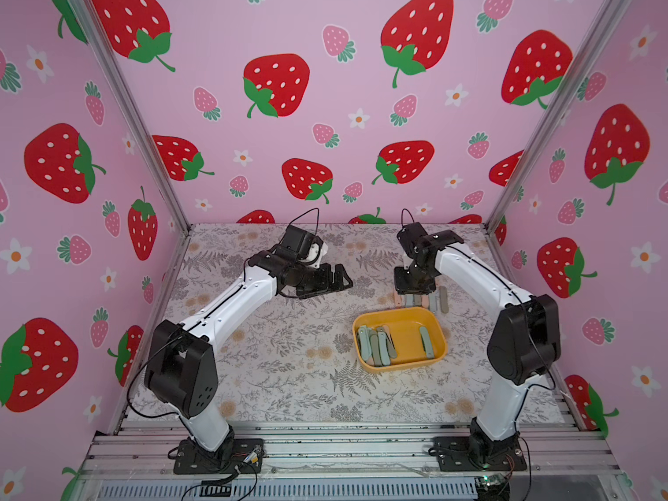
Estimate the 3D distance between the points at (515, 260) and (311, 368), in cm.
80.5
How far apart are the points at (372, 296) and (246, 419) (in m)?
0.506
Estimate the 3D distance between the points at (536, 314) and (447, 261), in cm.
16.6
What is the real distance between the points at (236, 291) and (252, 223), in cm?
75.0
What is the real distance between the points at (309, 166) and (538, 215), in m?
0.748
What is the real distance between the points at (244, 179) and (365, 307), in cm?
59.9
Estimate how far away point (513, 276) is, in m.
1.142
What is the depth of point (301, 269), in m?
0.710
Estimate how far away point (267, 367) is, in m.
0.893
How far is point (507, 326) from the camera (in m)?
0.487
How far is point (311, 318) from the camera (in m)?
0.990
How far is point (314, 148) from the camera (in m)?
1.027
